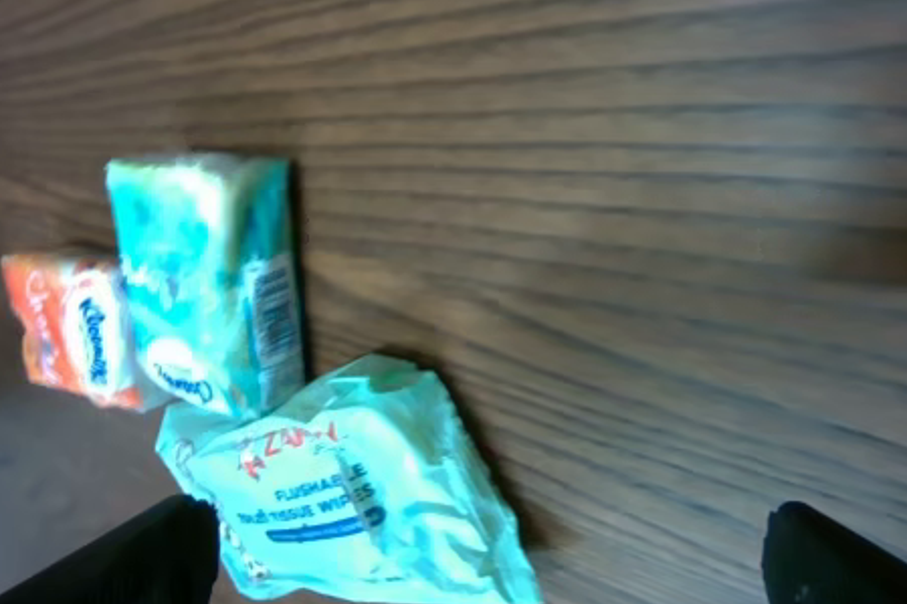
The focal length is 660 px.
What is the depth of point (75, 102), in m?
0.238
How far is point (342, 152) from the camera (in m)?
0.180
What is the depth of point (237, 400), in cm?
18.6
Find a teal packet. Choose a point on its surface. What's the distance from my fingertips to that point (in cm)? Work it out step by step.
Where the fingertips would meet: pixel (491, 533), depth ≈ 9.5 cm
Teal packet: pixel (200, 203), depth ≈ 17.1 cm
Forward = object depth - fingertip depth = 17.1 - 9.5 = 7.6 cm
Right of the fingertips ≈ -7.6 cm
Down from the fingertips ≈ -5.8 cm
Straight-line distance = √(forward² + right² + down²) = √(7.6² + (-7.6)² + (-5.8)²) = 12.2 cm
